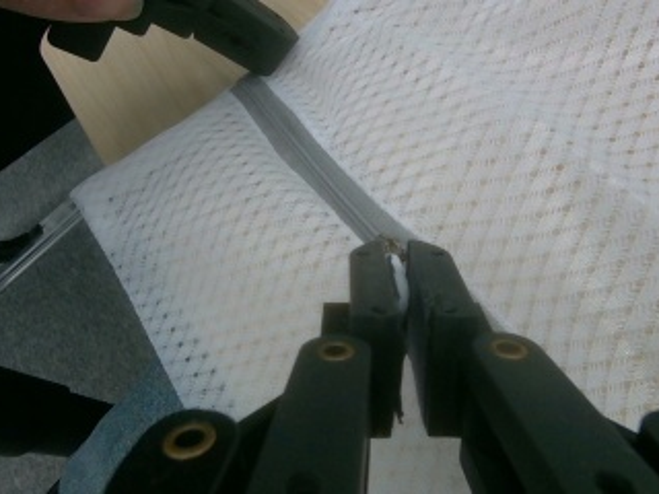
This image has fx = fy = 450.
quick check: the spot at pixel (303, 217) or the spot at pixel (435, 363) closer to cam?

spot at pixel (435, 363)

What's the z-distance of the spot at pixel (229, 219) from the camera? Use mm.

178

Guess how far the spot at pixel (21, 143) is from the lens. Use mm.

1101

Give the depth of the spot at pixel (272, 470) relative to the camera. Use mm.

48

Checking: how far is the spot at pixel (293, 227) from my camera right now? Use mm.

171

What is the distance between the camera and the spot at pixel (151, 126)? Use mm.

237

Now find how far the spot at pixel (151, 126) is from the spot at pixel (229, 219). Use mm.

94

